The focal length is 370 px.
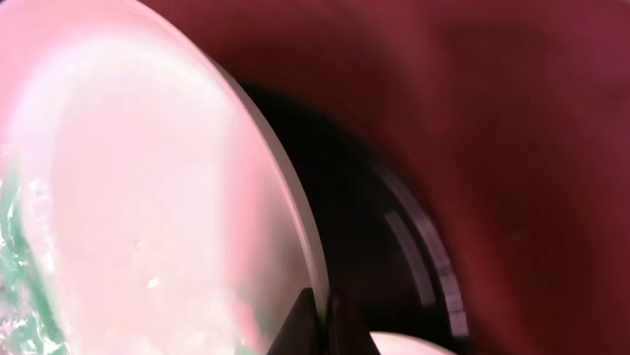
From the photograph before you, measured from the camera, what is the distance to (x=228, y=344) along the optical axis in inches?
4.18

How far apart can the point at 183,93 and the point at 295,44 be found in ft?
0.599

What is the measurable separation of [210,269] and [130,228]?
32 mm

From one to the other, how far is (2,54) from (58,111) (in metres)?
0.023

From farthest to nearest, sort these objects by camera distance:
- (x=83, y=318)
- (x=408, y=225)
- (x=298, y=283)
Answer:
1. (x=408, y=225)
2. (x=83, y=318)
3. (x=298, y=283)

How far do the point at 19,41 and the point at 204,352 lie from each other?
11.2 centimetres

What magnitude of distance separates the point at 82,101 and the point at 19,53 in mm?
25

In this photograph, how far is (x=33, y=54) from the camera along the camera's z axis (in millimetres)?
115

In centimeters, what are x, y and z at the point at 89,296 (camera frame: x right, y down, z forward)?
(-7.9, 4.2, 12.7)

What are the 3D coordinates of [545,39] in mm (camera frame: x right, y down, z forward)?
(180, -107, 281)

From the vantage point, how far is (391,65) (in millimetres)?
267

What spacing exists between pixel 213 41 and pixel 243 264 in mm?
204

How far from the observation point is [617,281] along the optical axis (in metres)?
0.261

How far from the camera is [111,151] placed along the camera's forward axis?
0.114m

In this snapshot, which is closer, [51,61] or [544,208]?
[51,61]

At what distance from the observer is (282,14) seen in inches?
10.43

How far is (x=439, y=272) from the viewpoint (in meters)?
0.238

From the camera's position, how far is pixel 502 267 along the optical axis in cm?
25.5

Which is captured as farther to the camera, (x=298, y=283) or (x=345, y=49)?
(x=345, y=49)

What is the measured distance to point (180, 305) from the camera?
11.1 centimetres

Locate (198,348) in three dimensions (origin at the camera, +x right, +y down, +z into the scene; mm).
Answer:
(-36, 53, 111)

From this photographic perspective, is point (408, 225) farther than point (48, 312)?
Yes

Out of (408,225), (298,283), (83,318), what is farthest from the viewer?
(408,225)
